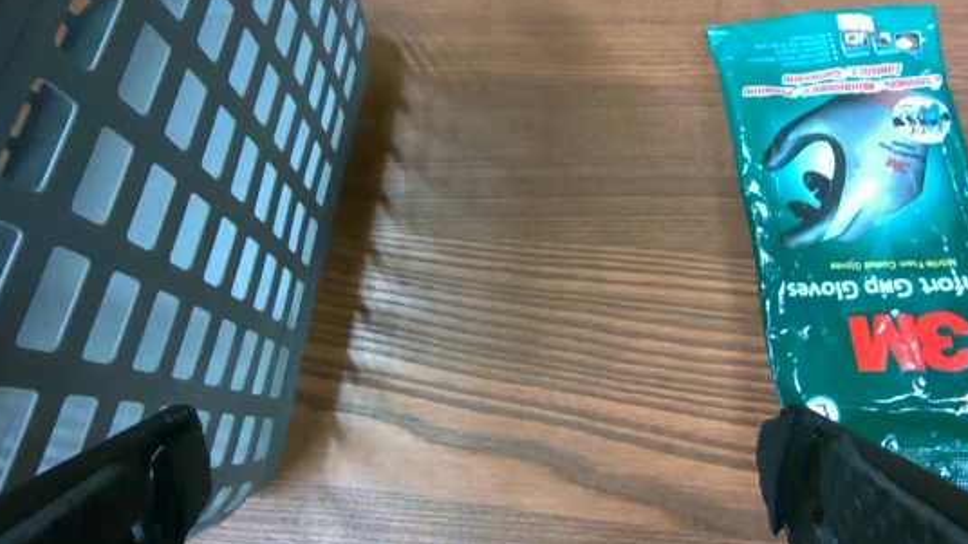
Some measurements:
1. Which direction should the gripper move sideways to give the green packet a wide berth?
left
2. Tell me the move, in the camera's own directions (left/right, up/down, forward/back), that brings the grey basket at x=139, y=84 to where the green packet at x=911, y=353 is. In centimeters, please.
32.5 right, 10.9 down and 12.3 forward
